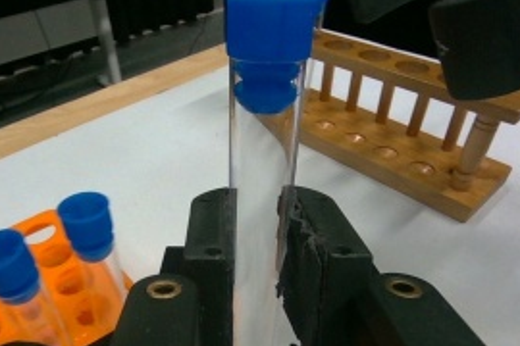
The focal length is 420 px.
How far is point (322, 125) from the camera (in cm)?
36.7
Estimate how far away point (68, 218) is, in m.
0.13
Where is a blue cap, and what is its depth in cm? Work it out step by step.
Position in the image: (85, 214)
Opposite edges: (79, 195), (100, 259)
Apparent span = √((100 − 79)² + (259 − 195)²) = 67 px
True span ≈ 2.2 cm
Distance from the camera = focal length × true span ÷ apparent span = 420 × 2.2 ÷ 67 = 13.8 cm
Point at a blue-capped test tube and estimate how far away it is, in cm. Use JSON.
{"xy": [272, 16], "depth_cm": 6.1}
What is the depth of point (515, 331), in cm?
22.5
